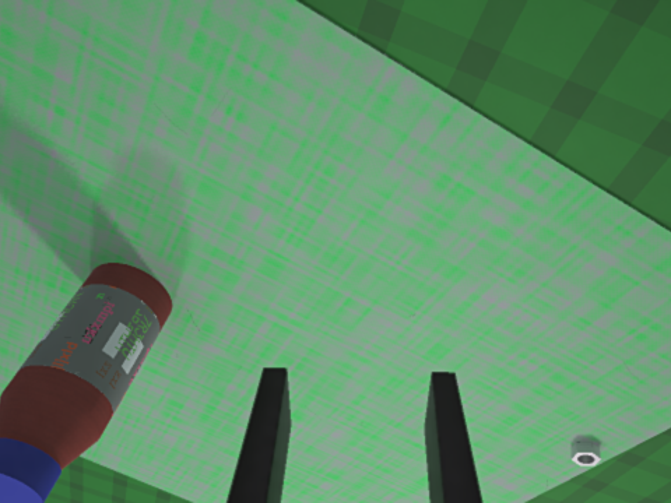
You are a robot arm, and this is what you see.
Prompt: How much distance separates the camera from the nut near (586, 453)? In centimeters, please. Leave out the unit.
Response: 31.2

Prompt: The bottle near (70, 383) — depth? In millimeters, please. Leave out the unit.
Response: 253

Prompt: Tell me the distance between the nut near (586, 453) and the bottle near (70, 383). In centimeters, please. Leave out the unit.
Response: 25.0

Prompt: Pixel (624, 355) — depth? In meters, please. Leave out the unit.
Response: 0.268

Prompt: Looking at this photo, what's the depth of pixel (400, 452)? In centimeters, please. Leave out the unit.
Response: 36.2

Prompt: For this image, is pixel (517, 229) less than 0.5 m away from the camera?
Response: Yep

